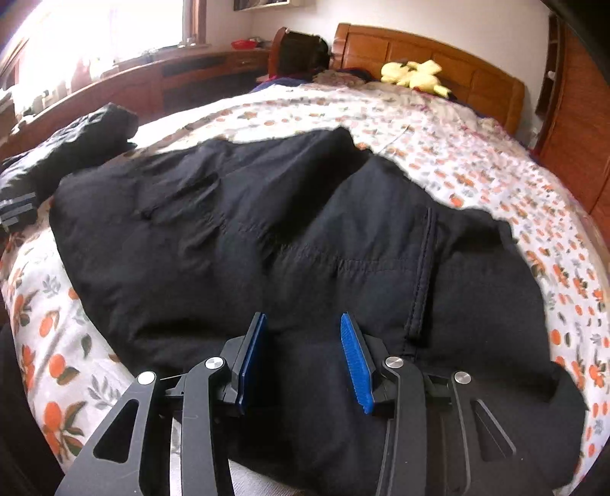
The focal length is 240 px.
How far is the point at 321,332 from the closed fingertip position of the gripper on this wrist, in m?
0.012

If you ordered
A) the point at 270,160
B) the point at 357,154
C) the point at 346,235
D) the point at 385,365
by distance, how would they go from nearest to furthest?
the point at 385,365 → the point at 346,235 → the point at 270,160 → the point at 357,154

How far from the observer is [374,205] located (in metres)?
0.167

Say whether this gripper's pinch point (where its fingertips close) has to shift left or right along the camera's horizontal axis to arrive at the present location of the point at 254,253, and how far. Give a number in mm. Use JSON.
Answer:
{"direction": "left", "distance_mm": 33}

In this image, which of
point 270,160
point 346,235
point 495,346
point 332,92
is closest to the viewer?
point 495,346

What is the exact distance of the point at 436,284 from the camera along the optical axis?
0.123m

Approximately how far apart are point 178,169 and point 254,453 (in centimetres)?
25.8

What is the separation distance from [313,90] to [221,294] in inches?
43.22

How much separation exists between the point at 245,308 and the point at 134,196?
157 mm

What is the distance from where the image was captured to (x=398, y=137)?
17.83 inches

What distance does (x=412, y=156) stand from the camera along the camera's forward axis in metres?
0.375

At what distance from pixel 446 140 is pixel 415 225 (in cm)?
59.5

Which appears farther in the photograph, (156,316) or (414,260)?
(414,260)

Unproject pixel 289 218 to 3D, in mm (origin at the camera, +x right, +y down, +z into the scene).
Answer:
(-11, -28, 162)

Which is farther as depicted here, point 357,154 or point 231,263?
point 357,154

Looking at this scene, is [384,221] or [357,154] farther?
[357,154]

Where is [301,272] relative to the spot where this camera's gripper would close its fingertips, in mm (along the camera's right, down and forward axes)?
(-3, -29, 10)

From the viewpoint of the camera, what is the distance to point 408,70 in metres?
1.049

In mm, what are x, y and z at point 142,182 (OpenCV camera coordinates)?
(-164, -77, 185)

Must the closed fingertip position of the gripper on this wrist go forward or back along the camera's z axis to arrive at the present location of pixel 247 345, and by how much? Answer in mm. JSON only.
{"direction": "back", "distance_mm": 41}

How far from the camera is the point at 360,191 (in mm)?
182

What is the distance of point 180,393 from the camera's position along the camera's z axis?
0.204 feet

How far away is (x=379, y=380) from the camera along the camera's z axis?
0.071 metres

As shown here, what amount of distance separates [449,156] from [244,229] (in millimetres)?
499

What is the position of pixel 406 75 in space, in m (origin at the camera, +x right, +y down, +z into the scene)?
(0.648, -1.177, 1.054)

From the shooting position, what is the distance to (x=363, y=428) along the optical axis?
8.2 cm

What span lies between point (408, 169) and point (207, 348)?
36.5 cm
